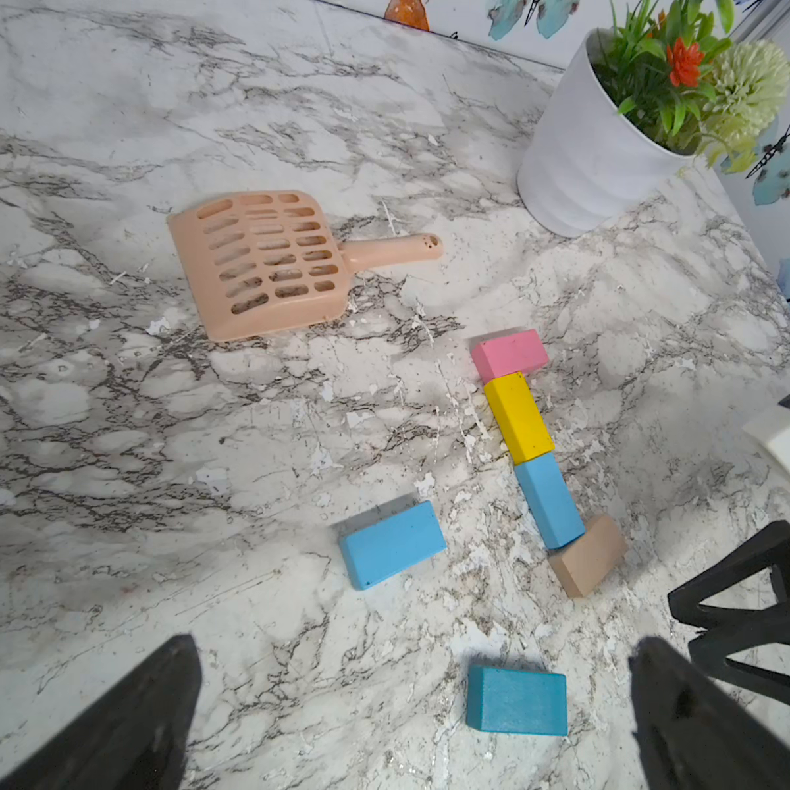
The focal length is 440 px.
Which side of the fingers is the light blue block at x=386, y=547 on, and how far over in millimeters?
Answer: 14 mm to the left
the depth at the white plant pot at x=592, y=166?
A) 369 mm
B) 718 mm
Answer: A)
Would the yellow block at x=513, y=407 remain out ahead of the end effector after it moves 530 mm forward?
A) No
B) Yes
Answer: A)
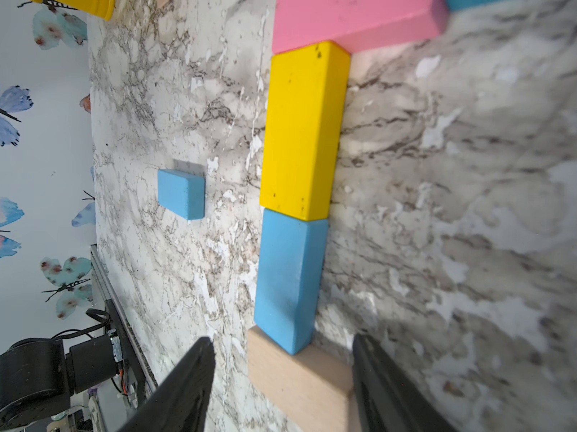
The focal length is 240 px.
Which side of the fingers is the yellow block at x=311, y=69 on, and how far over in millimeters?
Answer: 11 mm to the right
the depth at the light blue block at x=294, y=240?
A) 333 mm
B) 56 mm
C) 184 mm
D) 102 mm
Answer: D)
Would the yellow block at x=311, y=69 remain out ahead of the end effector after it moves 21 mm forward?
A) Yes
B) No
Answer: A)
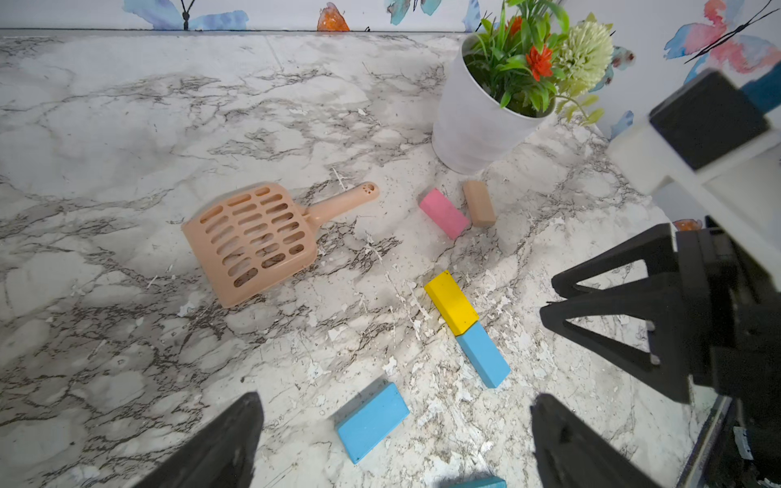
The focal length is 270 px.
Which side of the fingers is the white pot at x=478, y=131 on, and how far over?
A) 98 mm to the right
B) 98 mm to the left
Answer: A)
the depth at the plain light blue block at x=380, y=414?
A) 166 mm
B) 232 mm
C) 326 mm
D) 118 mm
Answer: B)
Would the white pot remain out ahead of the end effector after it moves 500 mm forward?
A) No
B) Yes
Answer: A)
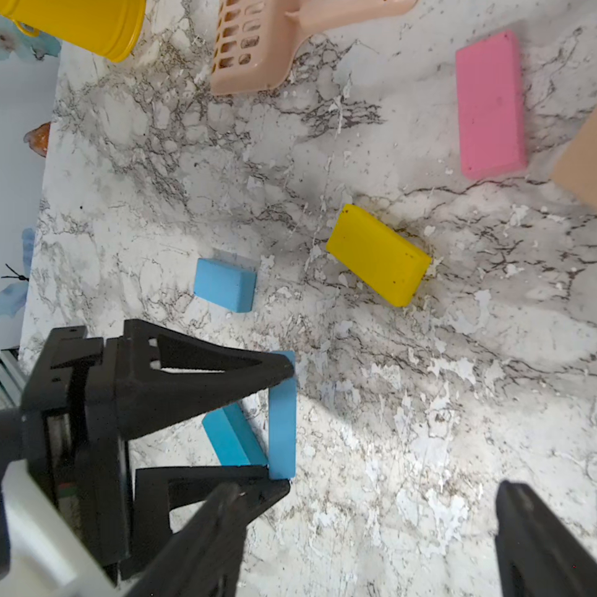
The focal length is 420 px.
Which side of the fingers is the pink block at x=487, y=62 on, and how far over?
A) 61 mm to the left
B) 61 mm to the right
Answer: B)
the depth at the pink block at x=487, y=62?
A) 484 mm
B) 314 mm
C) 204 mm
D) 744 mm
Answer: C)
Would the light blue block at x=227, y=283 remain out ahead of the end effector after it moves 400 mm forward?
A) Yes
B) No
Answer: B)
